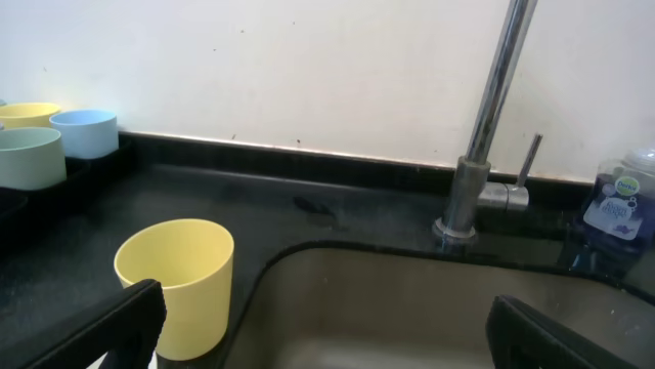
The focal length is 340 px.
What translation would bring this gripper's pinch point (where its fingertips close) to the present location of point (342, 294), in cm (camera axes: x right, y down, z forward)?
(1.8, 10.3, 32.1)

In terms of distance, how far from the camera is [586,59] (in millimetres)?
443

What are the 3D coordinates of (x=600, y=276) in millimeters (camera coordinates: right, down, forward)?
(323, 103, 392)

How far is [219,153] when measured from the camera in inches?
20.02

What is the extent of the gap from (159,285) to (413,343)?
432 mm

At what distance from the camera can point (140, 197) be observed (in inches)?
17.17

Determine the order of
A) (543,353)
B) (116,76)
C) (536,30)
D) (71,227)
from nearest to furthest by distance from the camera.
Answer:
(543,353), (71,227), (536,30), (116,76)

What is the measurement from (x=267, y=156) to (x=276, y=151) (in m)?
0.016

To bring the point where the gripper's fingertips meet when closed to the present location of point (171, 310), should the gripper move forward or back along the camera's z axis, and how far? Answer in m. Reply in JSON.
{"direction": "forward", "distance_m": 0.110}

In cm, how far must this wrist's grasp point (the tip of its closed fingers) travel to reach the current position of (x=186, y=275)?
21.3

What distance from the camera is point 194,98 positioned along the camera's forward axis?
49.9 cm

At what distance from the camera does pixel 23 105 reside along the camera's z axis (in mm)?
485

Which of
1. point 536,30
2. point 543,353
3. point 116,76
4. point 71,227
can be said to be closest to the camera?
point 543,353

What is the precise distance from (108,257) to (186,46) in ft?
0.993

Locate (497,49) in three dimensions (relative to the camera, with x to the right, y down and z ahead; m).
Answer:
(0.174, -0.142, 0.339)

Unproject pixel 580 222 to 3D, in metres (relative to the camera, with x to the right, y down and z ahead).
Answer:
(0.362, 0.049, 0.473)

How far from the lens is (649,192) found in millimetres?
404

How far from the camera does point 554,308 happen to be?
0.405 meters

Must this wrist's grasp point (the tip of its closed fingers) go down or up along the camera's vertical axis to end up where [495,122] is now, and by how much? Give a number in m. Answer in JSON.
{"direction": "up", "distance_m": 0.102}

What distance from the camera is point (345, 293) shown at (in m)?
0.418

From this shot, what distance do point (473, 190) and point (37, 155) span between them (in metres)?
0.485

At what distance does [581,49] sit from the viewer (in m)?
0.438

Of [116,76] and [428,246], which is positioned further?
[116,76]

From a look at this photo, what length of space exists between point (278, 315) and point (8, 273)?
259 millimetres

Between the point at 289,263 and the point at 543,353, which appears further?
the point at 289,263

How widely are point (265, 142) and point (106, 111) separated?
0.828 feet

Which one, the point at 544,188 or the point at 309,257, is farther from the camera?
the point at 544,188
